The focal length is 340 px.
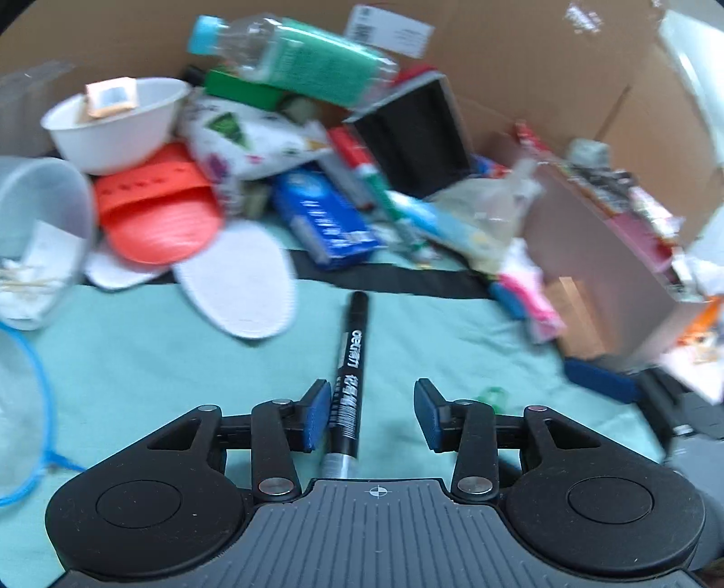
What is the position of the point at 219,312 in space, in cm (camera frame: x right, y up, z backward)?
(-8.8, -0.3, -17.9)

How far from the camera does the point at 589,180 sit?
348 mm

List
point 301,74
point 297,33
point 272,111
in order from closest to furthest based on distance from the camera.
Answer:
point 297,33, point 301,74, point 272,111

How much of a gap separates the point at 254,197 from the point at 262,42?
0.394ft

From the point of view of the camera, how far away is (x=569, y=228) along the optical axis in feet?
0.953

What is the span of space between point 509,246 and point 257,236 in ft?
0.785

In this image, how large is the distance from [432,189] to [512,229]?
0.098m

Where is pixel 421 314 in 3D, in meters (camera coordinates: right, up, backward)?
(0.035, -0.006, -0.250)

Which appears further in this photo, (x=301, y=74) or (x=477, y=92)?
(x=477, y=92)

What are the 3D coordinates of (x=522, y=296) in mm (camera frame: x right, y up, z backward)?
(127, 9, -271)

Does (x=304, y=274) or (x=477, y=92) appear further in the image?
(x=477, y=92)

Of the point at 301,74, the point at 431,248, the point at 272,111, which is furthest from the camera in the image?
the point at 431,248

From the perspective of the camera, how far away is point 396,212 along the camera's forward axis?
0.282 metres

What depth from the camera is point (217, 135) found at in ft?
0.638

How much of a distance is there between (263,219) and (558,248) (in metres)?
0.282

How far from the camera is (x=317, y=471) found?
5.26 inches

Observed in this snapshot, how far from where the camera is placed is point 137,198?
169 millimetres

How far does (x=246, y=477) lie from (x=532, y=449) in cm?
11.2

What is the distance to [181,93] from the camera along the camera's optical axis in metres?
0.170

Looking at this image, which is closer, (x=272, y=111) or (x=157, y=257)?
(x=157, y=257)

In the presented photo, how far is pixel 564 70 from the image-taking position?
1.019 feet

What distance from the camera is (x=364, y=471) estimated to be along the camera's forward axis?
14.9cm

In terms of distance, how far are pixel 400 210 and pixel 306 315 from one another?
0.440 feet
